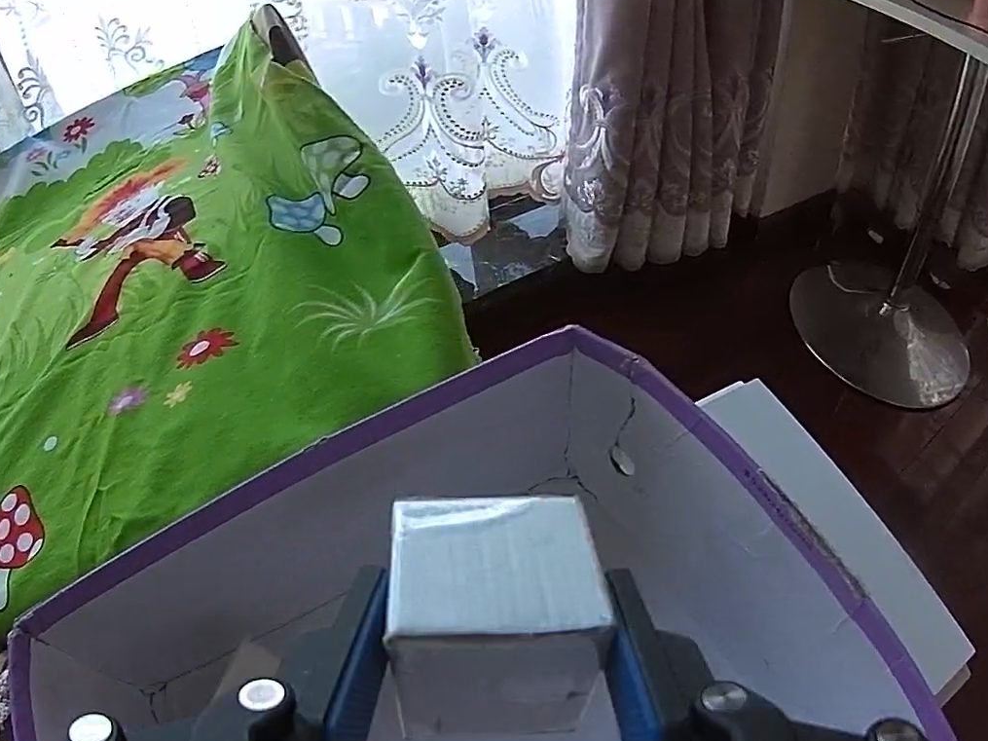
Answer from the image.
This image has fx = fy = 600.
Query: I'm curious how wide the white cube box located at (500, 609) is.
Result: 3.9 cm
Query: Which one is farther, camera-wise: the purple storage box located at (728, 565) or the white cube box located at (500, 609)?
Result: The purple storage box
